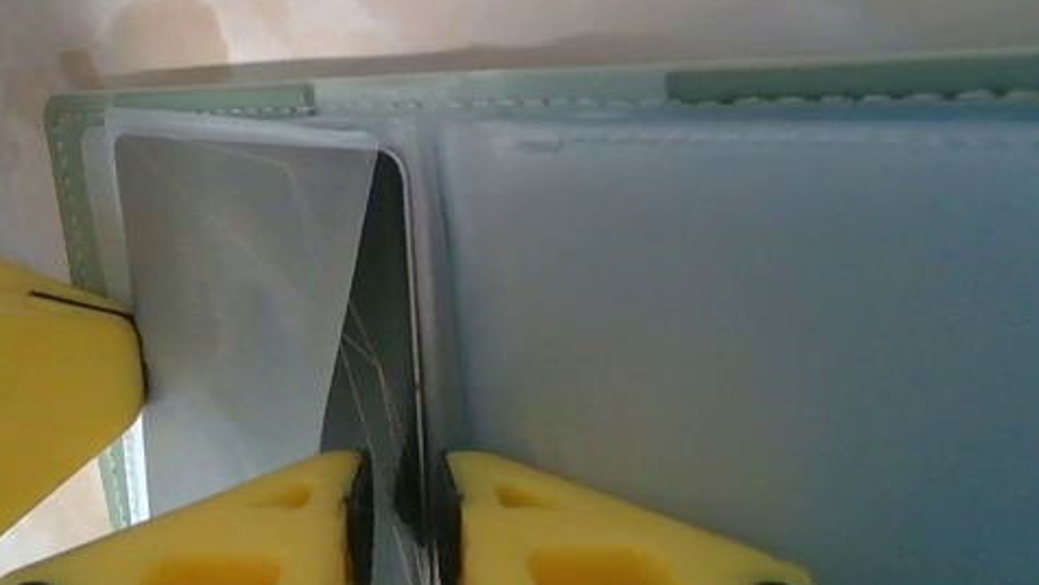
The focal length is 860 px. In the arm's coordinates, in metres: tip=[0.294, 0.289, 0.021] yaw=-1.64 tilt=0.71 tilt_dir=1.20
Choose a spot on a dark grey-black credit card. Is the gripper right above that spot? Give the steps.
Dark grey-black credit card: pixel (398, 335)
Going straight down, the gripper lands at: (431, 474)
Error right in the image: about -0.005 m
Error up in the image: about 0.016 m
Image right, in the arm's axes = (cos(yaw), sin(yaw)) = (cos(-1.64), sin(-1.64)) = (-0.069, -0.998)
Image up, in the arm's axes = (-sin(yaw), cos(yaw)) = (0.998, -0.069)
Move = error right * image right + error up * image up = -0.005 * (-0.069, -0.998) + 0.016 * (0.998, -0.069) = (0.016, 0.004) m
Target = tip + move = (0.294, 0.289) + (0.016, 0.004) = (0.310, 0.293) m
Distance to move = sqrt(0.016^2 + 0.004^2) = 0.016 m
Lined up (within 0.02 m)? 0.016 < 0.02, so yes
